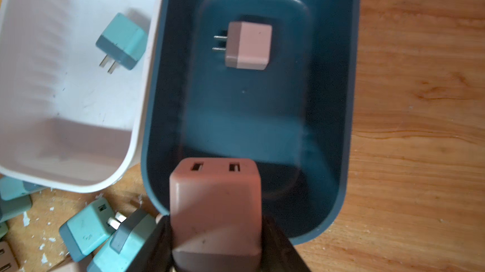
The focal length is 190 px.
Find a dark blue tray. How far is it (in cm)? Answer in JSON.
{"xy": [329, 100], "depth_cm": 17.4}
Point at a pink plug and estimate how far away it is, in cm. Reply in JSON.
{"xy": [215, 210], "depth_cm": 7.5}
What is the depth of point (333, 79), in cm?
17.0
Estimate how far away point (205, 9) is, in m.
0.228
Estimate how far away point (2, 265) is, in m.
0.221
